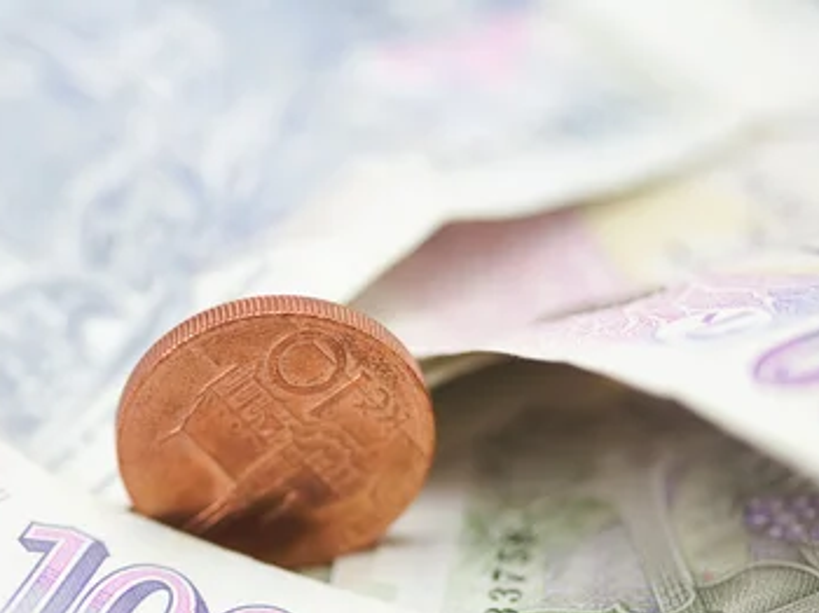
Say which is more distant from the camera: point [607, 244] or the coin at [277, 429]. Point [607, 244] is further away.
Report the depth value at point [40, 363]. Maybe 21 centimeters.
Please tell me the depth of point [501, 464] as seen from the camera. Point [501, 464] sits about 19 centimeters away.
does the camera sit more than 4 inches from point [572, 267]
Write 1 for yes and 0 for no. 1
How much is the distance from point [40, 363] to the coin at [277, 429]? Somewhere around 4 centimeters.
